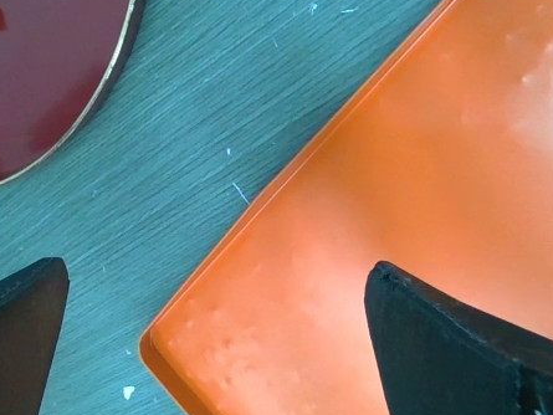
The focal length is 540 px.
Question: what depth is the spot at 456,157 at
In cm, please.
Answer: ~26.9cm

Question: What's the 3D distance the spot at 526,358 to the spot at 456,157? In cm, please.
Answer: ~19.7cm

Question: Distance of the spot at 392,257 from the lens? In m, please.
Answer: ~0.283m

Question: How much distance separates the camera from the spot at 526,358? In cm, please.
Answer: ~8.4cm

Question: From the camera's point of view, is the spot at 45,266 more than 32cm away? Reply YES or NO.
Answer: NO

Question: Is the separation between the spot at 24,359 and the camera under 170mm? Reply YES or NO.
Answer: YES

